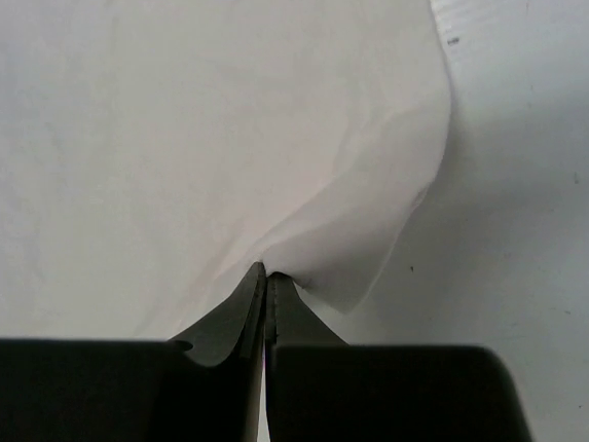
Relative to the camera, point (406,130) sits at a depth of 7 inches.
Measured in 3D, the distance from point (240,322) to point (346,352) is 2 inches.
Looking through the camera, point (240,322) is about 3 inches away.
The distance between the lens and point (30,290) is 10 inches.
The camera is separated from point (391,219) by 7 inches.
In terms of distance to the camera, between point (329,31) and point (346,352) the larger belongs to point (329,31).
